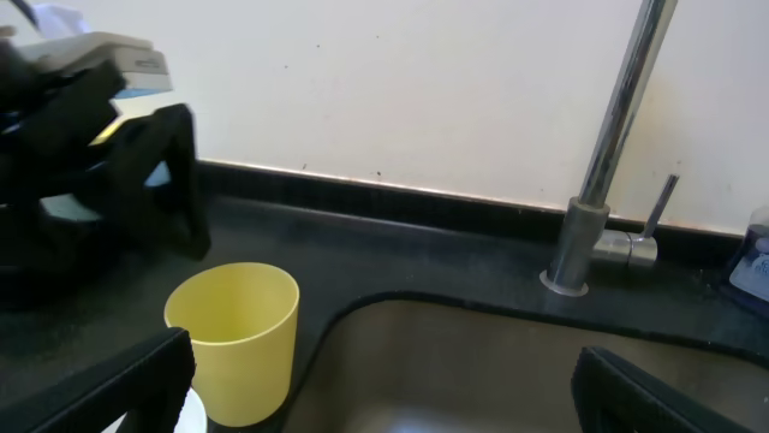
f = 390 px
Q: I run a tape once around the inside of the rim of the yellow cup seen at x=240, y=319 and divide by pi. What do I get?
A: 68 millimetres
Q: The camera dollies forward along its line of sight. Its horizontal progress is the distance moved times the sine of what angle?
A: 63°
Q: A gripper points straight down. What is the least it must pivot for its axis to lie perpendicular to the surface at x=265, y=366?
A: 87°
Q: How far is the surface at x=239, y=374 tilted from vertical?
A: 2°
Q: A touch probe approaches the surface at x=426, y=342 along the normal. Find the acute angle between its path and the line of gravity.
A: 10°
